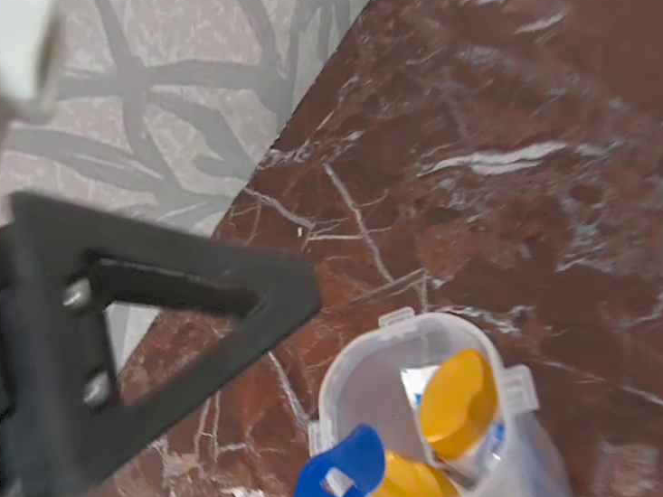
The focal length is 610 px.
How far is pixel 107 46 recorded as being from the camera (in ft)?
1.742

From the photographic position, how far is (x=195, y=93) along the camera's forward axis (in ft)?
1.972

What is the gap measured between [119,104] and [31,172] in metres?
0.099

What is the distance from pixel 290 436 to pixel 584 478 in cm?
18.6

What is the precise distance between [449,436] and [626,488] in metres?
0.129

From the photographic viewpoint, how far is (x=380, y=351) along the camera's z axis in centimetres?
27.5

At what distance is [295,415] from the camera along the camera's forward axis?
1.426 feet

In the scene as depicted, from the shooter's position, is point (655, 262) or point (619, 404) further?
point (655, 262)

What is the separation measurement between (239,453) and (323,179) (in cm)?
22.9

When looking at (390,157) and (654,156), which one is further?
(390,157)

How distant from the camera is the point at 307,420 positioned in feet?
1.401

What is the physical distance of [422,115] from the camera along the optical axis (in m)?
0.521

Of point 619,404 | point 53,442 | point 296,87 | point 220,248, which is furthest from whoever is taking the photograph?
point 296,87

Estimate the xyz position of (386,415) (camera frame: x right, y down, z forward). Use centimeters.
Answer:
(2.3, 7.3, 28.3)

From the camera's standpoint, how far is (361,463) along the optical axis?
0.484ft

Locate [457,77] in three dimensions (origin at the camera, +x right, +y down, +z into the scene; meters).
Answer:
(0.092, -0.121, 0.522)

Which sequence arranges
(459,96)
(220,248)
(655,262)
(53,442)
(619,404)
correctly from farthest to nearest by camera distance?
(459,96) → (655,262) → (619,404) → (220,248) → (53,442)

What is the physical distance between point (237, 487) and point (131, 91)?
0.345 m

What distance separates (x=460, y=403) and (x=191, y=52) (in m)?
0.447

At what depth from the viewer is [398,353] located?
10.90 inches

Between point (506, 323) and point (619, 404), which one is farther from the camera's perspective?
point (506, 323)

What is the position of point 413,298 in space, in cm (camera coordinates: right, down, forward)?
(5.3, 3.5, 43.8)

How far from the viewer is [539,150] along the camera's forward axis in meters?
0.450
